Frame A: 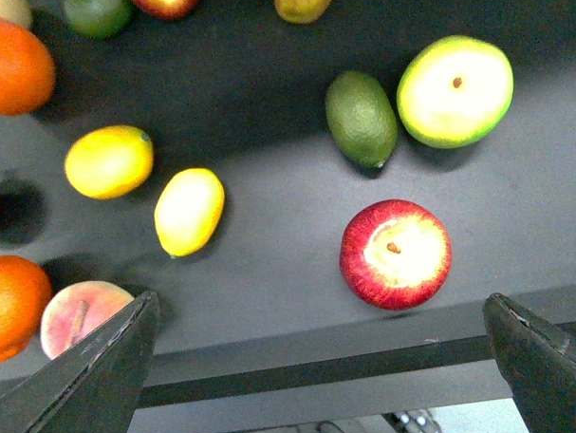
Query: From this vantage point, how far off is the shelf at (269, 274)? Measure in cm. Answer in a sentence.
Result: The shelf at (269, 274) sits 34.9 centimetres from the camera.
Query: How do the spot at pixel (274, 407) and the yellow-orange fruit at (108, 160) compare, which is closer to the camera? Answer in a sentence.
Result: Depth-wise, of the spot at pixel (274, 407) and the yellow-orange fruit at (108, 160), the nearer is the spot at pixel (274, 407).
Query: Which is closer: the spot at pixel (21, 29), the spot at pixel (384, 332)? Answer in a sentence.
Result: Of the spot at pixel (21, 29) and the spot at pixel (384, 332), nearest the camera position is the spot at pixel (384, 332).
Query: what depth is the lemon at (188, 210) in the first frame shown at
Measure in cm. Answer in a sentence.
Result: The depth of the lemon at (188, 210) in the first frame shown is 32.7 centimetres.
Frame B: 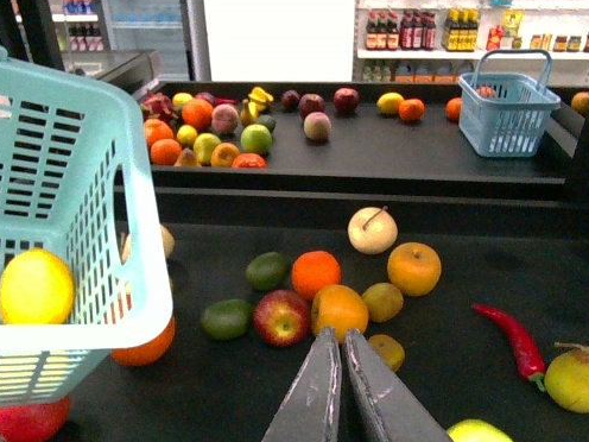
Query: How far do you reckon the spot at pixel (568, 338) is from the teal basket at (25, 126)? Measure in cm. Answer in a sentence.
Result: Between the spot at pixel (568, 338) and the teal basket at (25, 126), the distance is 75.6 centimetres.
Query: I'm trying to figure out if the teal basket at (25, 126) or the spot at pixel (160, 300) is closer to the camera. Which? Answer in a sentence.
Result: Of the spot at pixel (160, 300) and the teal basket at (25, 126), the one nearer the lens is the spot at pixel (160, 300).
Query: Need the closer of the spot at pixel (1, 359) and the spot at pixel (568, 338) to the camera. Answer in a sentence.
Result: Measured from the camera, the closer of the spot at pixel (1, 359) and the spot at pixel (568, 338) is the spot at pixel (1, 359).
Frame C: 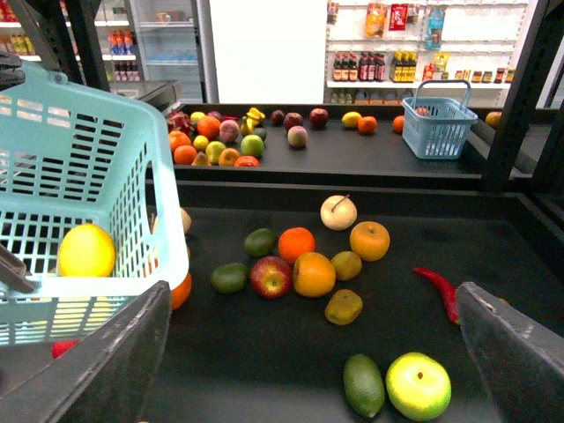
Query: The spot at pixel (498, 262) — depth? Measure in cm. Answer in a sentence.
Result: Measured from the camera, the spot at pixel (498, 262) is 77.0 centimetres away.
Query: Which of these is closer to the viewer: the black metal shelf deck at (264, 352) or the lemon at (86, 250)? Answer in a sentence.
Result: Comparing the black metal shelf deck at (264, 352) with the lemon at (86, 250), the nearer to the camera is the lemon.
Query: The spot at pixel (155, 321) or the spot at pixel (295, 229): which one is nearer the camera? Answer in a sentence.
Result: The nearer to the camera, of the spot at pixel (155, 321) and the spot at pixel (295, 229), is the spot at pixel (155, 321).
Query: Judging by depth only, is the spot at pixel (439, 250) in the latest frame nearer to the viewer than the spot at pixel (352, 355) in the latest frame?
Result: no
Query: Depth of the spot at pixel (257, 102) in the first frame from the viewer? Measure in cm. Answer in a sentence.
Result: The distance between the lens and the spot at pixel (257, 102) in the first frame is 39.0 centimetres.
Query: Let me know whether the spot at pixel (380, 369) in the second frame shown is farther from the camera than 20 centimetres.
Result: no
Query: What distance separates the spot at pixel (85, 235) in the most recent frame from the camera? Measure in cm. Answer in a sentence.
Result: The depth at the spot at pixel (85, 235) in the most recent frame is 45.5 centimetres.
